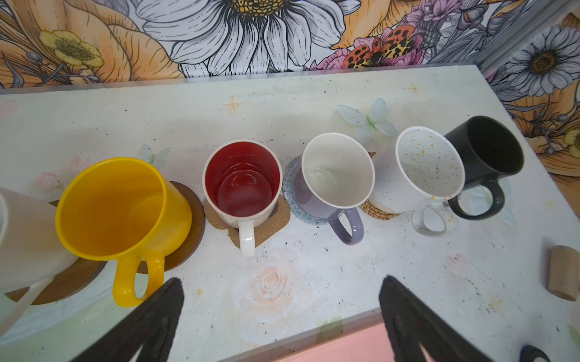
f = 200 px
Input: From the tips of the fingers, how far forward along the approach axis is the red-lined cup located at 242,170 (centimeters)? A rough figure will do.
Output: 20 cm
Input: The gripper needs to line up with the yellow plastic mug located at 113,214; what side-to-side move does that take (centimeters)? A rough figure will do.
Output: left by 18 cm
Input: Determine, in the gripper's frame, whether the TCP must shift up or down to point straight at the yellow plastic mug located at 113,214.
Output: down
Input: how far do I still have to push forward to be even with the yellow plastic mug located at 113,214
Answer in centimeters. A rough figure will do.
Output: 12 cm
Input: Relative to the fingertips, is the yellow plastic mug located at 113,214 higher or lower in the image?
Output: higher
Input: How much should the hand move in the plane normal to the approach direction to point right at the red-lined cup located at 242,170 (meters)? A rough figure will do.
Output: left by 0.05 m, down by 0.04 m
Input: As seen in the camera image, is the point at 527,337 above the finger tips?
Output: no
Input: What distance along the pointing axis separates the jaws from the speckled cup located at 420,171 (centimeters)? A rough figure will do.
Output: 21 cm
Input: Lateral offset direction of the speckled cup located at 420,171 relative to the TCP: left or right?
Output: right
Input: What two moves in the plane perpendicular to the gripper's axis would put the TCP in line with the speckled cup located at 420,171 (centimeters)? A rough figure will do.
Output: right by 21 cm, down by 4 cm
